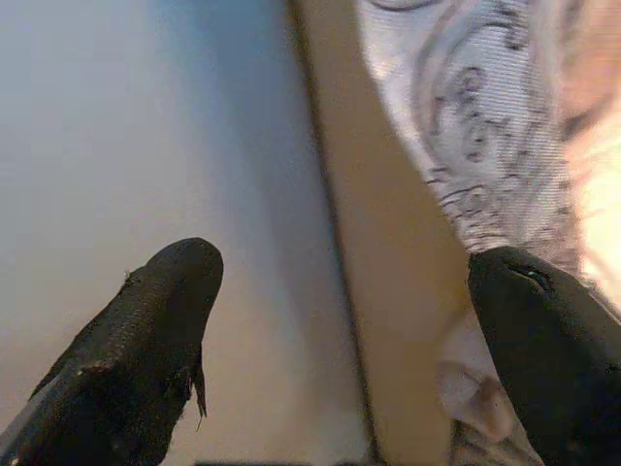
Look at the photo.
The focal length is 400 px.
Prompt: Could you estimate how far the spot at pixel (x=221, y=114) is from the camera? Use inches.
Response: It's 10.6 inches away.

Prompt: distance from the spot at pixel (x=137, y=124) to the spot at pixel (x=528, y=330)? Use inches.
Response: 8.8 inches or so.

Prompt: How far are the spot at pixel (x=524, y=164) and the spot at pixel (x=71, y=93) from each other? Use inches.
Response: Approximately 10.1 inches.

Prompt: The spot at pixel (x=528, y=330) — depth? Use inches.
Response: Its depth is about 3.0 inches.

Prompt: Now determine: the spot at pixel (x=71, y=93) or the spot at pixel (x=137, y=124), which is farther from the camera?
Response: The farther one is the spot at pixel (x=137, y=124).

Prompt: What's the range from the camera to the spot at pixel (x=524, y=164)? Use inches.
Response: Somewhere near 9.6 inches.

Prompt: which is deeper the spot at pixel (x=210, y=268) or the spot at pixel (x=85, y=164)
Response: The spot at pixel (x=85, y=164), I'd say.

